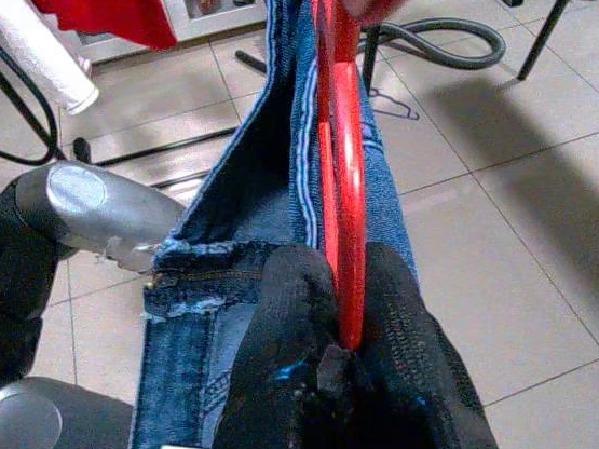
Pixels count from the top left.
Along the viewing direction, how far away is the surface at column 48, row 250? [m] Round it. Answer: 0.39 meters
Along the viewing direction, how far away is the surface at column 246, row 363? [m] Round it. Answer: 0.06 meters
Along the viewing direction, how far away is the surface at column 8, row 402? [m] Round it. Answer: 0.31 meters
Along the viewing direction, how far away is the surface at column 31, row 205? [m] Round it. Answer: 0.39 meters
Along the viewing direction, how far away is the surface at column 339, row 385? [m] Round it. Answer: 0.06 meters
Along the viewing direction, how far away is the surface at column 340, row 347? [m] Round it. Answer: 0.06 meters
